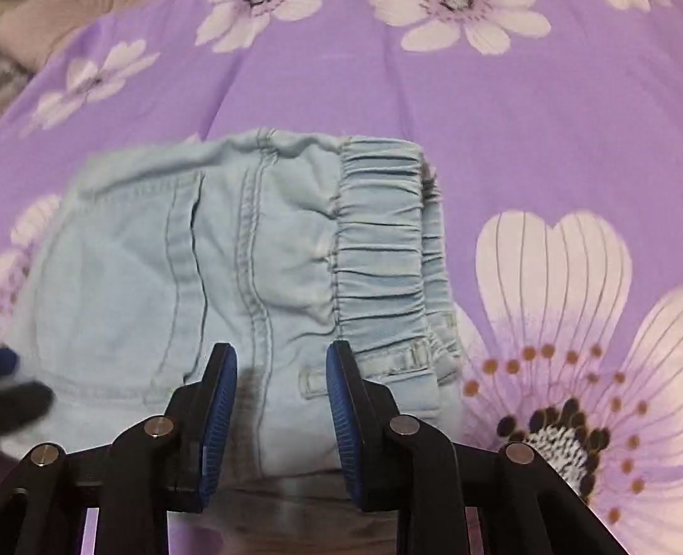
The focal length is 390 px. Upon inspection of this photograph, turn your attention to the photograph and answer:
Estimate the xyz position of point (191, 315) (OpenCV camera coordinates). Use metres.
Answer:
(-0.058, 0.015, 0.142)

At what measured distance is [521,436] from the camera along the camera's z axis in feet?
0.38

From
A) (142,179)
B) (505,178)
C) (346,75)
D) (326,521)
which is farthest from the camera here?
(346,75)

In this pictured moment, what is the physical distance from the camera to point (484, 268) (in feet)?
0.54

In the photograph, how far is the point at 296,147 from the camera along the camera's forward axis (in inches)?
6.11

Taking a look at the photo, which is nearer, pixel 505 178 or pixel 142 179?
pixel 142 179

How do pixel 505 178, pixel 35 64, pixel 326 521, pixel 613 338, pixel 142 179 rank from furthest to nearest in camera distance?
pixel 35 64 > pixel 505 178 > pixel 142 179 > pixel 613 338 > pixel 326 521

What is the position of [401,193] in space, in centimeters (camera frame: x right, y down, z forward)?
(2.3, -3.1, 14.0)

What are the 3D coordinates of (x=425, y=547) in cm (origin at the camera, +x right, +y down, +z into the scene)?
(1.5, 4.3, 5.0)

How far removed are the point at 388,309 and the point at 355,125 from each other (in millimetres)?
175

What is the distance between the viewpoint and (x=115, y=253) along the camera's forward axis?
15.7 centimetres

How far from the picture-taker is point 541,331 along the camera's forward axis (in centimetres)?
14.0

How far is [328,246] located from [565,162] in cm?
17.0

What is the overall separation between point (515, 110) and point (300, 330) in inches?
9.28

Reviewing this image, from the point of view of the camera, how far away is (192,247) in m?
0.15

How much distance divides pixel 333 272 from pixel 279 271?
0.066ft

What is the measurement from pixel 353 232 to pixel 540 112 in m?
0.21

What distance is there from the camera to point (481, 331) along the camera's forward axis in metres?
0.14

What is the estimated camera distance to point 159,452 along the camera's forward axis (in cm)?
6.8

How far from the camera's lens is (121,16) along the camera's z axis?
20.25 inches

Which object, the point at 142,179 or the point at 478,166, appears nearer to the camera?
the point at 142,179

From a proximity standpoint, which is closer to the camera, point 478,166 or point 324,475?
point 324,475

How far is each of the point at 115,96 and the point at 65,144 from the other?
0.11 meters
